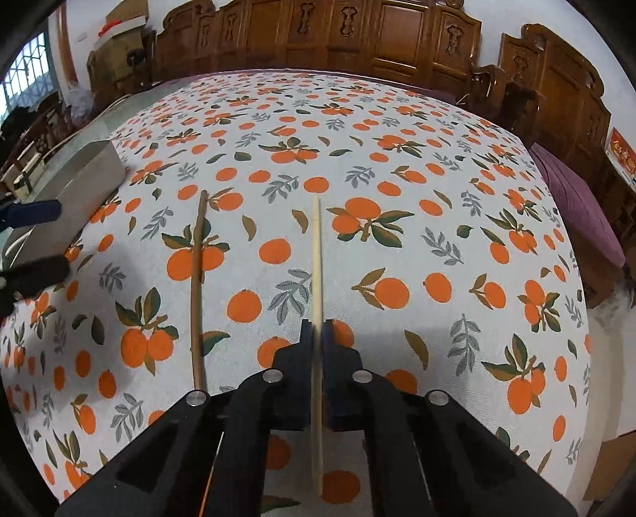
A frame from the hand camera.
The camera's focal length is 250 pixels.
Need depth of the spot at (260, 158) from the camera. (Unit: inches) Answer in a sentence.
The depth of the spot at (260, 158) is 8.8 in.
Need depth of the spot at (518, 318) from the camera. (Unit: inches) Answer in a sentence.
The depth of the spot at (518, 318) is 5.2 in.
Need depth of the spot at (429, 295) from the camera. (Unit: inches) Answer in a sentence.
The depth of the spot at (429, 295) is 5.6 in.
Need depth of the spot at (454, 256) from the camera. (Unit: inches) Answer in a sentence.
The depth of the spot at (454, 256) is 6.3 in.
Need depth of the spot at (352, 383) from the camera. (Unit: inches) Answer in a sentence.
The depth of the spot at (352, 383) is 3.0 in.
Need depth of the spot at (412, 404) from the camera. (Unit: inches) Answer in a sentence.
The depth of the spot at (412, 404) is 2.7 in.
